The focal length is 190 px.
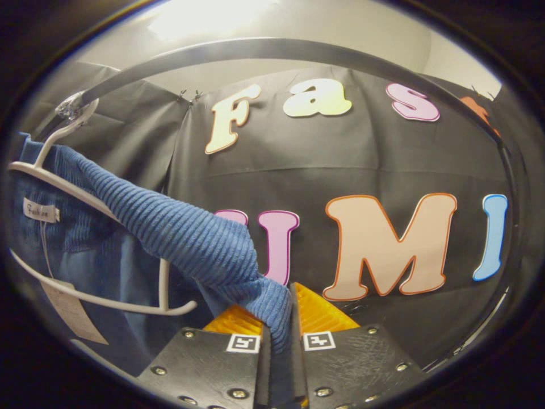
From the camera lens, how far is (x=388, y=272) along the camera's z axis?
0.345 metres

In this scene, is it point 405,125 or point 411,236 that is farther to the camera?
point 405,125

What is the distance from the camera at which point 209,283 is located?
0.335 feet

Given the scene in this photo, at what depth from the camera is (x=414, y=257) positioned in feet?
1.049

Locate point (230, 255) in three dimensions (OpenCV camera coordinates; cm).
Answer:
(-2.7, 3.7, 10.9)

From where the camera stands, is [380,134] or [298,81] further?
[298,81]

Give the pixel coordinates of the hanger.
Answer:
(84, 199)

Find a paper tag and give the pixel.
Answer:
(67, 309)

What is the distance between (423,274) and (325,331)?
442mm

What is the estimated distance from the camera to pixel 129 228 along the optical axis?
0.286ft

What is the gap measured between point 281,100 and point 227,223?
655 millimetres

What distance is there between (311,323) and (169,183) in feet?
2.694

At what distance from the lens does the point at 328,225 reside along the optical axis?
0.421 meters

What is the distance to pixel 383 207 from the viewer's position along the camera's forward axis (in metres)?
0.374

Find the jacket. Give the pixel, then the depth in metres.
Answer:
[180,238], 0.097 metres

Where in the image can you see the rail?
(265, 48)

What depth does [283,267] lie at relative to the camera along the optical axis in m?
0.459

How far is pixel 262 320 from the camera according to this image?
0.286 feet

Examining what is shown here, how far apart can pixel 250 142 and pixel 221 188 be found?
0.202 m

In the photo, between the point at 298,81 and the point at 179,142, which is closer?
the point at 298,81

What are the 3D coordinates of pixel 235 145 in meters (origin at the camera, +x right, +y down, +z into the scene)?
(-0.135, -0.240, 0.604)
